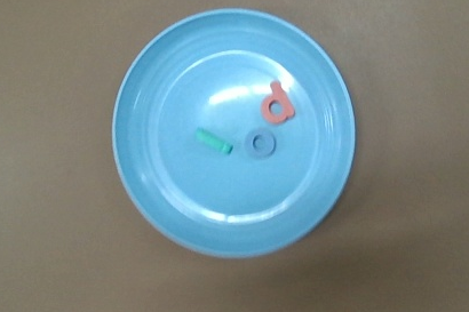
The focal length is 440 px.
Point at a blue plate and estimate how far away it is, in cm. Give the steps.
Location: (235, 130)
Edges: (233, 9), (233, 256)
Size in the image = 256 - 9 = 247 px
Physical size ~ 20.0 cm
Distance = focal length * physical size / size in the image = 440 * 20.0 / 247 = 35.6 cm
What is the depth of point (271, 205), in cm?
37.4
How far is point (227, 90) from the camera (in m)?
0.371
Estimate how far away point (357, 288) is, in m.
0.377
